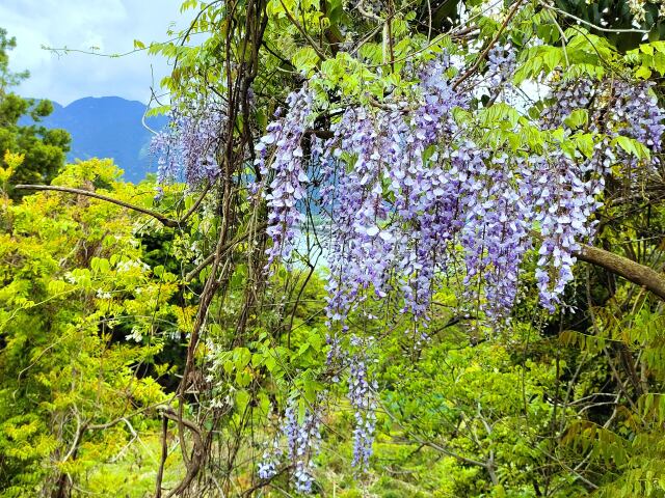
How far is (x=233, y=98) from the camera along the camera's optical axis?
203 cm

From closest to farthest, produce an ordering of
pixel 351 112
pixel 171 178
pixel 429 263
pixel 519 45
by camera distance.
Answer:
pixel 351 112 < pixel 429 263 < pixel 519 45 < pixel 171 178

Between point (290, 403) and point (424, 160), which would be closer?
point (424, 160)

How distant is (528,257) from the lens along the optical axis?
331 cm

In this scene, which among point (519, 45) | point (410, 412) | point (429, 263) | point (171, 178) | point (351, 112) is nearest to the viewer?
point (351, 112)

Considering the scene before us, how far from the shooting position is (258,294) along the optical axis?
2139 millimetres

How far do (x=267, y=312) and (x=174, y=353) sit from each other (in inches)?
294

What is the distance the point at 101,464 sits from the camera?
5301 mm

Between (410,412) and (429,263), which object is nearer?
(429,263)

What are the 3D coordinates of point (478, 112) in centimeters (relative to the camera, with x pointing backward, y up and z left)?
(-167, 41, -44)

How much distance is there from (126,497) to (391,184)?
4502mm

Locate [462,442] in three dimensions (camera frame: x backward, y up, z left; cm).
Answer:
(-482, -168, -113)

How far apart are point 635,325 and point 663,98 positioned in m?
1.17

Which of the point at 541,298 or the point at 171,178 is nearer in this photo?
the point at 541,298

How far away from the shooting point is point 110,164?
277 inches

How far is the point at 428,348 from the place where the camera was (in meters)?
4.30

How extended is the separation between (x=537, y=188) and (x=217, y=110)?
4.68 feet

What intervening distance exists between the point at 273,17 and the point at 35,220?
3.10m

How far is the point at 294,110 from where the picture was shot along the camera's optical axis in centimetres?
156

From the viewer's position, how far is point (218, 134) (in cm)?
247

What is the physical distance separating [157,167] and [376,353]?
1.84 metres

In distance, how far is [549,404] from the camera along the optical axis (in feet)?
14.0

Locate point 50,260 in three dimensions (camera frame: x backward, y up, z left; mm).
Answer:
(-4035, -87, 2049)
